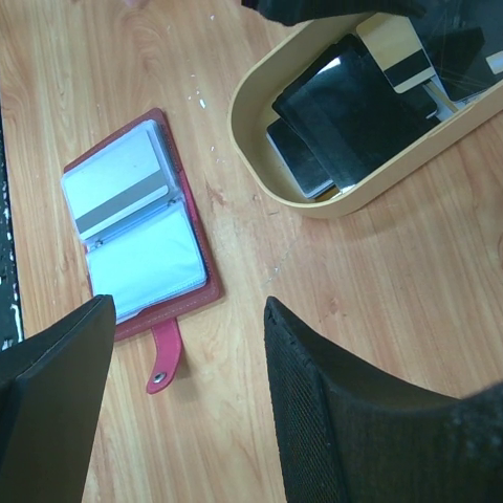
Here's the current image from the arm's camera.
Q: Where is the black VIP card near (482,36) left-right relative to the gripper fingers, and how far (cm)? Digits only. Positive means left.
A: -15.5
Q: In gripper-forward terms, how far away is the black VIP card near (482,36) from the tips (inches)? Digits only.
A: 6.3
